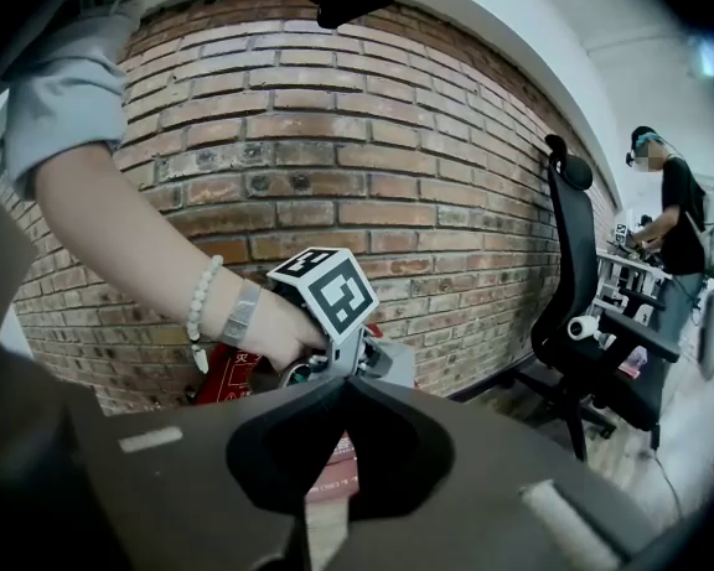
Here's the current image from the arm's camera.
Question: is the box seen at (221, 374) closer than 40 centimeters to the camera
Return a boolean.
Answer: true

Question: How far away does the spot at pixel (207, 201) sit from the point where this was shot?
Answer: roughly 28.2 centimeters

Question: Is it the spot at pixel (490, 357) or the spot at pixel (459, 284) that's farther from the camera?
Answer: the spot at pixel (490, 357)

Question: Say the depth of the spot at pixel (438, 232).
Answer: roughly 44.4 centimeters

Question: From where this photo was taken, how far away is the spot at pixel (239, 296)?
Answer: roughly 13.2 centimeters

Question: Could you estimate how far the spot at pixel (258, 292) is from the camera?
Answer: roughly 14.5 centimeters

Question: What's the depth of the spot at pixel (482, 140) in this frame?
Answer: roughly 40.4 centimeters

